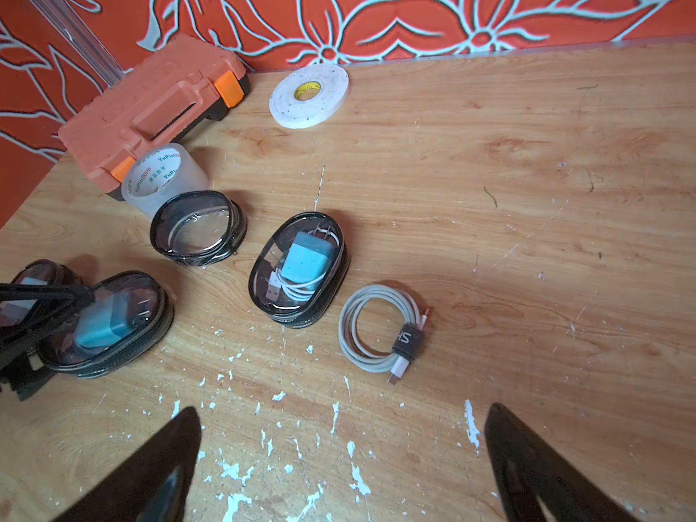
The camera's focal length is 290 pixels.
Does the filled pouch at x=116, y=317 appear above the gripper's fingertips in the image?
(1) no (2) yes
(2)
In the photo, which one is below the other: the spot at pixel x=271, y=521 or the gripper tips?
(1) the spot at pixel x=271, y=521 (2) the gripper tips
(1)
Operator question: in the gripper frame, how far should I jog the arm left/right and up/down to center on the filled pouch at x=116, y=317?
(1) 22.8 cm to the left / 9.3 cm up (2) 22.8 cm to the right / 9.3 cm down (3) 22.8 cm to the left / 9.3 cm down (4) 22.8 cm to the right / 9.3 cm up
(3)
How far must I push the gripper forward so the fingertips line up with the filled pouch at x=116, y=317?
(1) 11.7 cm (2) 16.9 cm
(2)
